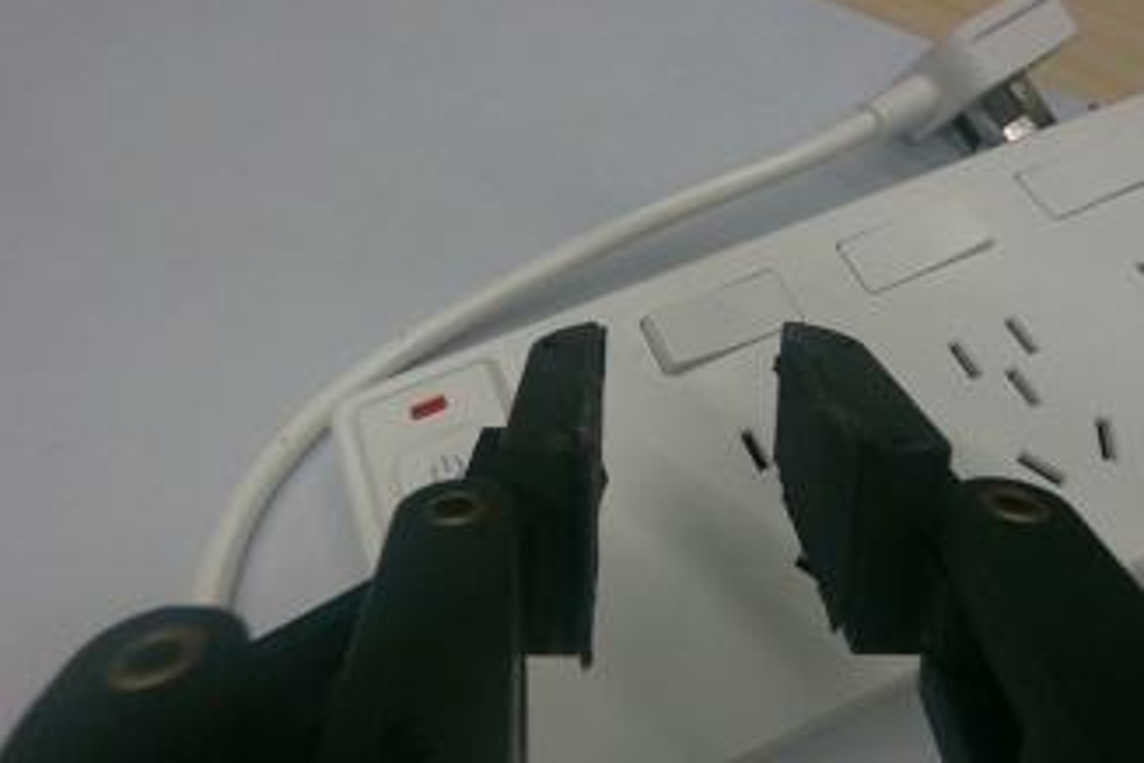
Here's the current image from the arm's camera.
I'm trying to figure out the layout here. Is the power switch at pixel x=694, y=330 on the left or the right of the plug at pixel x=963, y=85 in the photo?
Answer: left
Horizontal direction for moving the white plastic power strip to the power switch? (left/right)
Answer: left
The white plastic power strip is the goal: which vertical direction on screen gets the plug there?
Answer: down
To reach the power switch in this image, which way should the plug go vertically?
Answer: down
